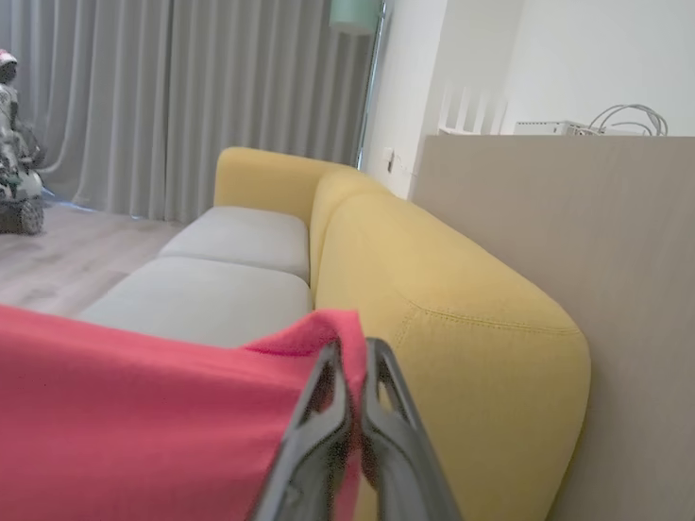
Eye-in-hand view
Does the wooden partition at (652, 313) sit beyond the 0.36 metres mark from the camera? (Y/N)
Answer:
Y
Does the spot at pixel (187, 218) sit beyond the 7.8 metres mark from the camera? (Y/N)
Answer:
N
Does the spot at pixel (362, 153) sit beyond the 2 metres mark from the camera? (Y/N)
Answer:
Y
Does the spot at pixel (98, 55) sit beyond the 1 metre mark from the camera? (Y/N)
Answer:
Y
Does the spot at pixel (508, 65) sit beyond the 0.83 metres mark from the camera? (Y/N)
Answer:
Y
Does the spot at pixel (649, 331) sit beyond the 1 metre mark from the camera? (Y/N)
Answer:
N
